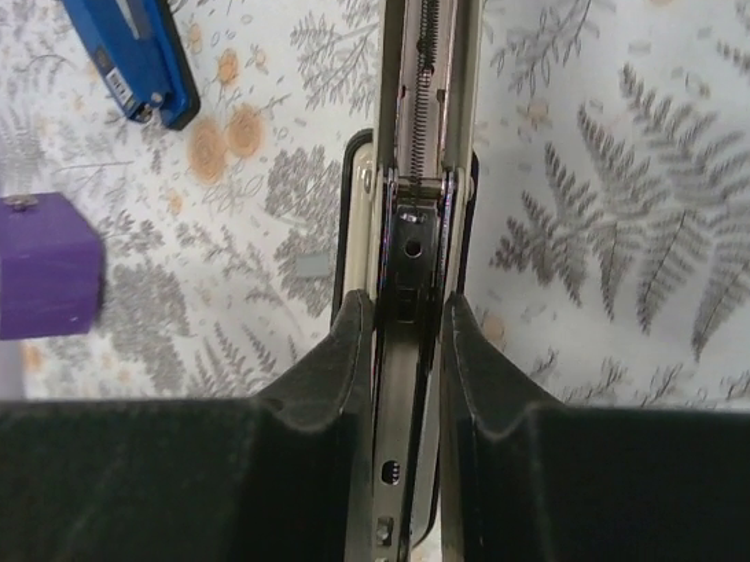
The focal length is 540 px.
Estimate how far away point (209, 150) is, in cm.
33.0
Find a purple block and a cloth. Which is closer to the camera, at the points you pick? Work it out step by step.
Purple block: at (39, 252), depth: about 39.8 cm
Cloth: at (661, 260), depth: about 18.5 cm
Comparison: 18.5 < 39.8
Closer: cloth
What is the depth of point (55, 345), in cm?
52.9
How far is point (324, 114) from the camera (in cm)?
26.8
